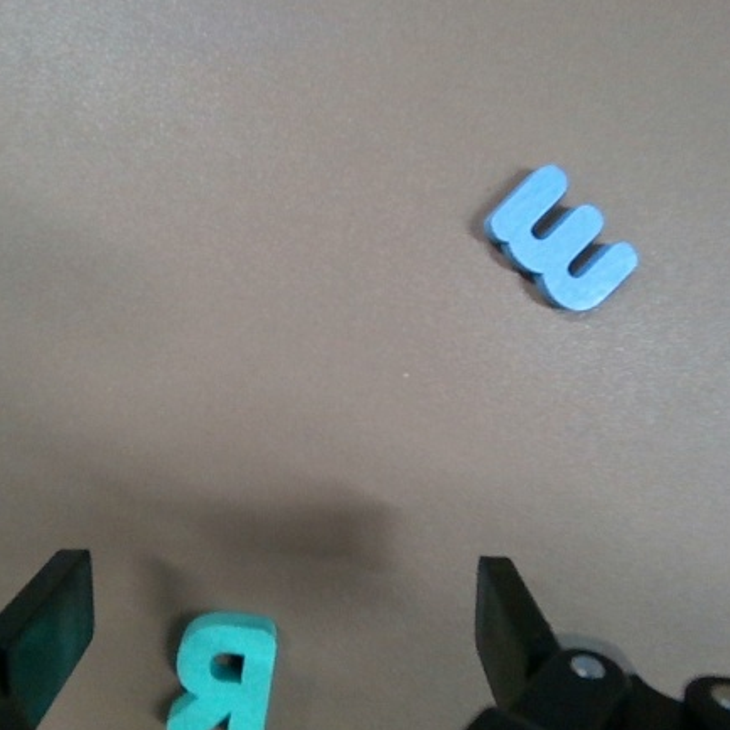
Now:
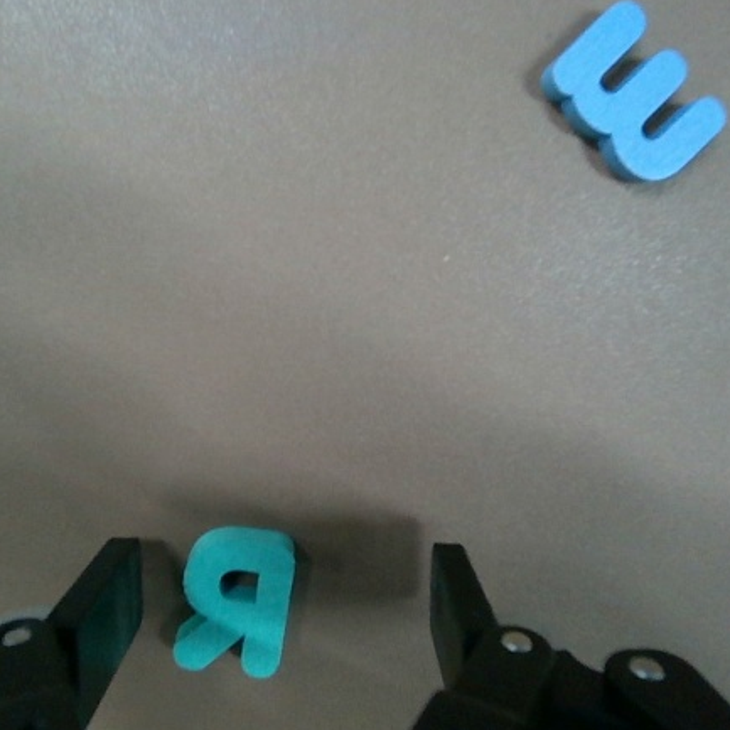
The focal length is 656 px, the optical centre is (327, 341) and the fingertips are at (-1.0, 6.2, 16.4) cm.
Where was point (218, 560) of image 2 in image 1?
[209, 642]
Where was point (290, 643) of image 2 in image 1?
[272, 718]
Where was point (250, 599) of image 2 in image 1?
[236, 679]
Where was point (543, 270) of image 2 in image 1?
[494, 382]
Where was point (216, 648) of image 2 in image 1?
[205, 725]
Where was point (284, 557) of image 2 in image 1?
[266, 640]
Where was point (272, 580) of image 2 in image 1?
[256, 662]
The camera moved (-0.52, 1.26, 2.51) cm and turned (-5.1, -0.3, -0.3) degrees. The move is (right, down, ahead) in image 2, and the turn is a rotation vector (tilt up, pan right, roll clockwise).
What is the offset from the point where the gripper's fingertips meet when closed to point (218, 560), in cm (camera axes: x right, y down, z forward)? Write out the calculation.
In image 1: (209, 642)
Lens distortion: small, but the shift is too small to rely on once the turn is undone
Estimated depth: about 14.9 cm
Right of the camera = (x - centre x) * depth / focal length = (218 - 327) * 14.9 / 656 = -2.5 cm
Down from the camera = (y - centre y) * depth / focal length = (560 - 341) * 14.9 / 656 = 5.0 cm
From the fingertips = (right, down, depth) - fingertips = (-2.5, 5.0, 14.9) - (-1.0, 6.2, 16.4) = (-1.5, -1.2, -1.5) cm
Between the fingers? maybe
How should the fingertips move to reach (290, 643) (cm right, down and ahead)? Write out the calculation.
In image 1: (272, 718)
Lens distortion: small
Without the rotation = (272, 718) rotated by (5.1, 0.3, 0.3) degrees = (276, 644)
Disparity in x = 276 - 290 = -14 px
Pixels from centre = 276 - 327 = -51 px
Depth = (focal length * move right - pixels from centre * move ahead) / disparity = (656 * (-0.52) - (-51) * 2.51) / (-14) = (-341.12 - (-128.01)) / (-14) = -213.11 / (-14) = 15.2 cm
Right of the camera = (x - centre x) * depth / focal length = (290 - 327) * 15.2 / 656 = -0.9 cm
Down from the camera = (y - centre y) * depth / focal length = (643 - 341) * 15.2 / 656 = 7.0 cm
From the fingertips = (right, down, depth) - fingertips = (-0.9, 7.0, 15.2) - (-1.0, 6.2, 16.4) = (0.1, 0.8, -1.2) cm
Between the fingers? yes
